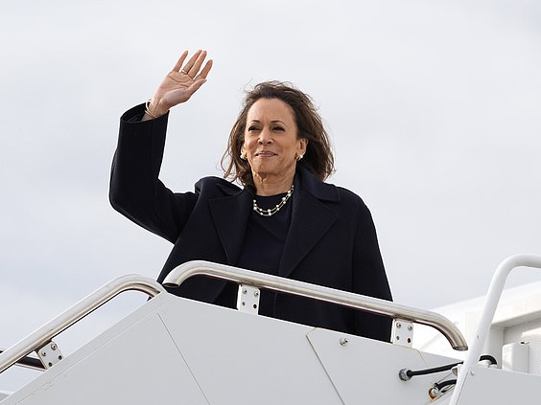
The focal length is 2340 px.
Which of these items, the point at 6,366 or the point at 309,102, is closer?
the point at 6,366

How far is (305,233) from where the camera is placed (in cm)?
1071

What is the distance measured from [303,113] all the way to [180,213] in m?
1.15

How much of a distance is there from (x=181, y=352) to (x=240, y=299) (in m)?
0.53

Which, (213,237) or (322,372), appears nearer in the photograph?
(322,372)

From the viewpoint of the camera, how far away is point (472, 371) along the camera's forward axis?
9.16m

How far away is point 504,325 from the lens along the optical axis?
11827mm

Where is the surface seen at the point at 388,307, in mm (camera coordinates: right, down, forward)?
(481, 432, 9581)

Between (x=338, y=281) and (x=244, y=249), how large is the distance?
0.46 m

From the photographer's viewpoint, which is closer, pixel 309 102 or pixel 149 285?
pixel 149 285

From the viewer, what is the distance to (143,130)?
34.5ft

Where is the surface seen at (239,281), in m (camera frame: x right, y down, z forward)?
(-0.12, 0.31, 9.10)

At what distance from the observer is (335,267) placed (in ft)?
35.5

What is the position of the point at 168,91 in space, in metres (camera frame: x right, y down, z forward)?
(-0.46, -0.50, 10.44)

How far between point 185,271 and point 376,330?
2006 mm

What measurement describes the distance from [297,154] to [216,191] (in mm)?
579

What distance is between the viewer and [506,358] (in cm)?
1151

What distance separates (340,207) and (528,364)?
4.02 ft

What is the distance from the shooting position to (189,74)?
1052 centimetres

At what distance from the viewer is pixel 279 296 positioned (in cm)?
1047

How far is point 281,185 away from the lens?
37.4 feet
